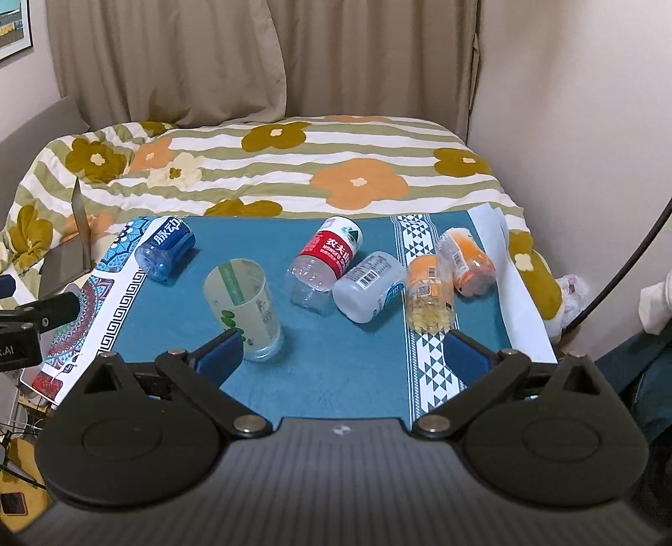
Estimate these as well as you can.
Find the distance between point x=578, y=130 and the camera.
about 62.2 centimetres
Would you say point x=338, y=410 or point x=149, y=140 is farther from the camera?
point x=149, y=140
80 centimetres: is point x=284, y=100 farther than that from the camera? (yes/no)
yes
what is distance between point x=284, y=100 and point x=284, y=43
about 27.4 centimetres
